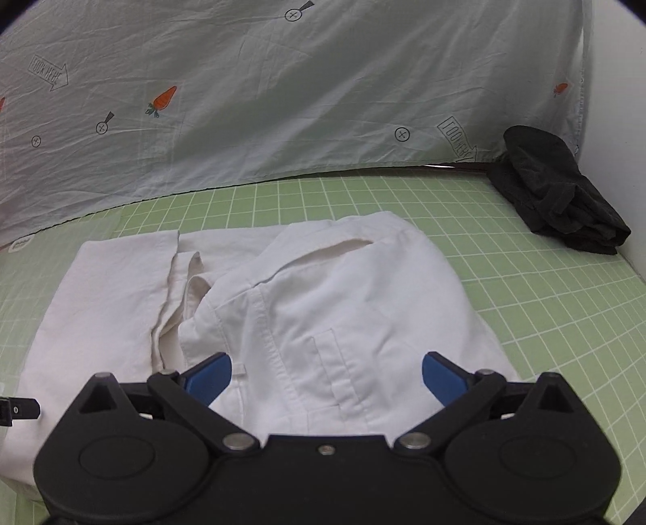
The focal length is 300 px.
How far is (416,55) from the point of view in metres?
0.396

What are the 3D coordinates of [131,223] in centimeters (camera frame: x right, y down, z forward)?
(-33.1, -9.8, 41.7)

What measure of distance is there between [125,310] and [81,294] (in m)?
0.082

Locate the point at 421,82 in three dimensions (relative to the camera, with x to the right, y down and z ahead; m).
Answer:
(0.159, -0.348, 0.429)

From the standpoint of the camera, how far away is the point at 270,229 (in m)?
0.359

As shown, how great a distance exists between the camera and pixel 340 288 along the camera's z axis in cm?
23.5

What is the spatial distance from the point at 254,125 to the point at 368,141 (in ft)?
0.660

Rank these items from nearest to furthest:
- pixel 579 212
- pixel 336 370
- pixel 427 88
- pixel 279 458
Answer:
pixel 279 458
pixel 336 370
pixel 579 212
pixel 427 88

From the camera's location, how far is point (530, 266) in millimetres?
359

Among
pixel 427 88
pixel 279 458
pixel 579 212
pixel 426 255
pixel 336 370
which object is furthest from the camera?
pixel 427 88

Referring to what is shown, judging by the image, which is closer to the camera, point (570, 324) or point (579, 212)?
point (570, 324)

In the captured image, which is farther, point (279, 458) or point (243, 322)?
point (243, 322)

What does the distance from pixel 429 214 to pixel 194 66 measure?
1.542 ft

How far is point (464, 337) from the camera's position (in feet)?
0.643

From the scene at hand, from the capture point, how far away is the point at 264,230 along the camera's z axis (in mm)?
356

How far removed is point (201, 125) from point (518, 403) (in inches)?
22.16

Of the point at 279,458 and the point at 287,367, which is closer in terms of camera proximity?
the point at 279,458

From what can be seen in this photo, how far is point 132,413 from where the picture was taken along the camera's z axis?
57mm

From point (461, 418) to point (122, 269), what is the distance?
0.362 meters

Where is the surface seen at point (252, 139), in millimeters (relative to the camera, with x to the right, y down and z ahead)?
(-137, -249, 477)

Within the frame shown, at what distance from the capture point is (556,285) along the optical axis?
1.094ft

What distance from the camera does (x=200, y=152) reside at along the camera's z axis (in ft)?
1.563

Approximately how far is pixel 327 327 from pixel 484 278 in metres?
0.230
